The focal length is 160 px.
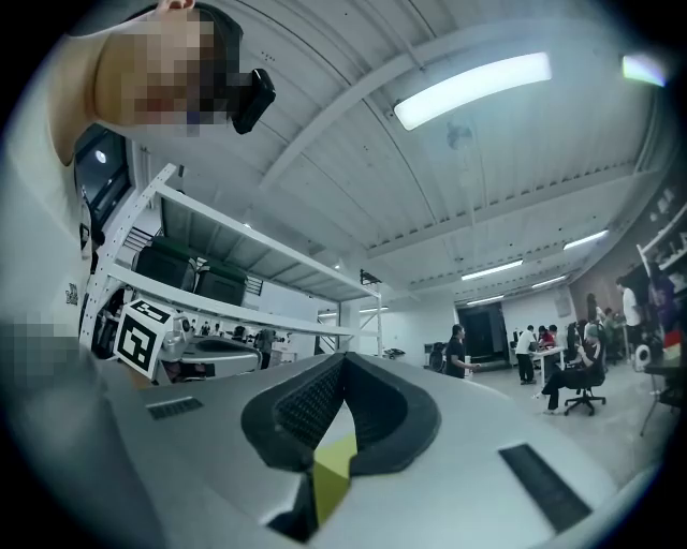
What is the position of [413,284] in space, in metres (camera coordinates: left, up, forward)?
(-1.814, -0.286, 4.040)

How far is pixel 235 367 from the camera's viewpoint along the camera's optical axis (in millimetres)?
185

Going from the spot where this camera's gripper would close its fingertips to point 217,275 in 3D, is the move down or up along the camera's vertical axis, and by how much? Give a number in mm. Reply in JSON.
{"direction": "up", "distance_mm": 46}

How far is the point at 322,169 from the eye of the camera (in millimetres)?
1492

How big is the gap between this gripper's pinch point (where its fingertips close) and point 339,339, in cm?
193.2

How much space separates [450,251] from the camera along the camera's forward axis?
2666 millimetres

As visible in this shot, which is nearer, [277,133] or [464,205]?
[277,133]

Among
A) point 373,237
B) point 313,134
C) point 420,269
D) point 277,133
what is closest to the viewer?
point 313,134

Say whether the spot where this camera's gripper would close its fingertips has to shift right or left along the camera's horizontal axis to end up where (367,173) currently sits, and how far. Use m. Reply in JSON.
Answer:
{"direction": "right", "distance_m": 0.247}

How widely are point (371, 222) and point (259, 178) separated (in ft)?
4.96

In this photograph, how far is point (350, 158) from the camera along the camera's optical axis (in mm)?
1368

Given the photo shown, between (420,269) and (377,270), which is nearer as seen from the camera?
(377,270)

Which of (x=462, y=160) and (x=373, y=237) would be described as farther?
(x=373, y=237)

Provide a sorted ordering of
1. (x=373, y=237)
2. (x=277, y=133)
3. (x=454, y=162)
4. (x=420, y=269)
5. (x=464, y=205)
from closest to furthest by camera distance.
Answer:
(x=277, y=133) < (x=454, y=162) < (x=464, y=205) < (x=373, y=237) < (x=420, y=269)

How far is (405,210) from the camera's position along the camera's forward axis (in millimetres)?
1947

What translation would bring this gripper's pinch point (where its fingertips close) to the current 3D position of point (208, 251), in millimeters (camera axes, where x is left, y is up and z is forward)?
(1000, 219, 886)

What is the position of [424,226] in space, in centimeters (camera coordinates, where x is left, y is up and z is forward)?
(-117.0, 68.8, 217.9)

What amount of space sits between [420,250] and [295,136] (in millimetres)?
2505

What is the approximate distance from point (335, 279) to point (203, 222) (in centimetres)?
103.7

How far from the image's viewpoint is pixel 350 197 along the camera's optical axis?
1.82m

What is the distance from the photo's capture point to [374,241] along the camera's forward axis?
2602mm

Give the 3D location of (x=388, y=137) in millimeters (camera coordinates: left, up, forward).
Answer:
(-383, 1198, 1152)

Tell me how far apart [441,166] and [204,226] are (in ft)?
6.78

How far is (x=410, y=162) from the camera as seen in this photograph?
134.7 centimetres

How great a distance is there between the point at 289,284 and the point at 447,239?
247.2cm

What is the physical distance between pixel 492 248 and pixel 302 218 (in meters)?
3.33

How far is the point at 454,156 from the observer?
3.903 feet
